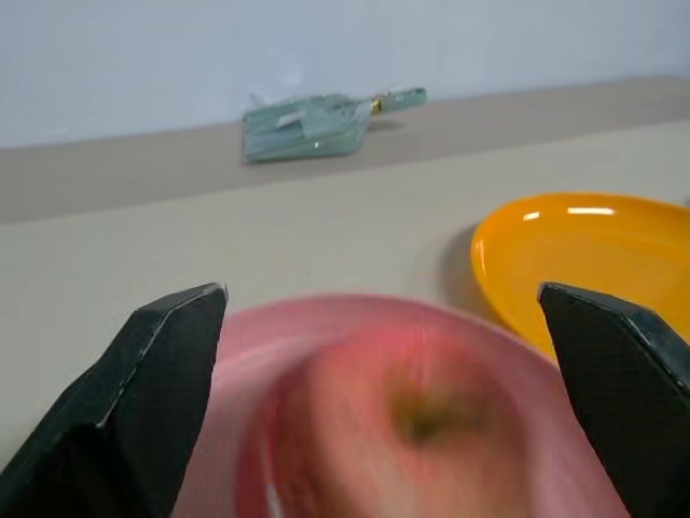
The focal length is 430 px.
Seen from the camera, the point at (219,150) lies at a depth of 0.434 m.
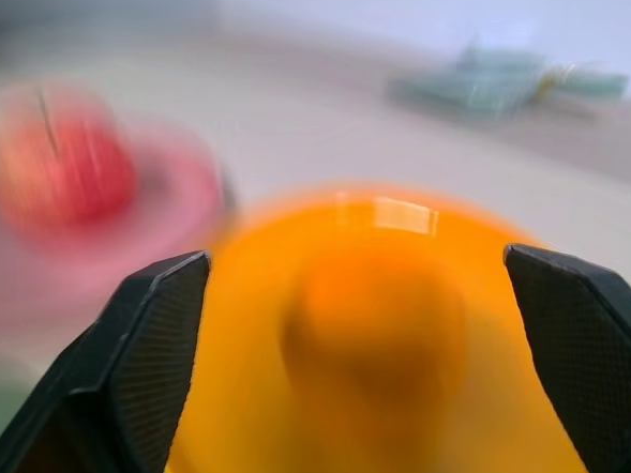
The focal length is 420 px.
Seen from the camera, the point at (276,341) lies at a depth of 0.193 m.
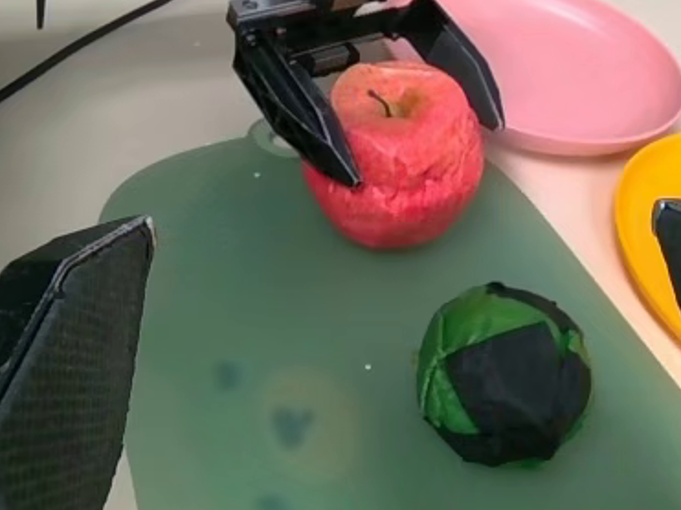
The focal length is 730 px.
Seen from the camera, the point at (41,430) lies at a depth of 0.066 m.
